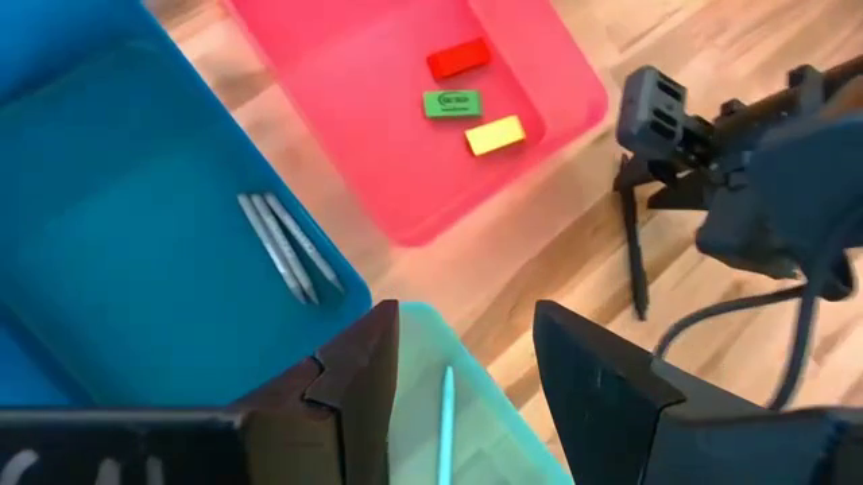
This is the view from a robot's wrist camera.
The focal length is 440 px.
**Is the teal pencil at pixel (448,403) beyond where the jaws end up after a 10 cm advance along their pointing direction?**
yes

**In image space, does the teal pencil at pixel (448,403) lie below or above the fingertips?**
below

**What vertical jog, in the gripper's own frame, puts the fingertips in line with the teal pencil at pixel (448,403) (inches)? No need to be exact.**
7 in down

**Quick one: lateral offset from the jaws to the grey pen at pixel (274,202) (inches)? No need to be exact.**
5 in to the left

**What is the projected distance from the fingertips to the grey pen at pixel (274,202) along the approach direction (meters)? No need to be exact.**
about 0.20 m

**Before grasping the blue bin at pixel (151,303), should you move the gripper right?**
no

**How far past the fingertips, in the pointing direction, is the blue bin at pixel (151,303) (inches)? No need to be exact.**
about 6 in

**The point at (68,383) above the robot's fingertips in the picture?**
no

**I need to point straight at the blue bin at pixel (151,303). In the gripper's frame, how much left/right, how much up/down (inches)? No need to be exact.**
8 in to the left and 3 in down

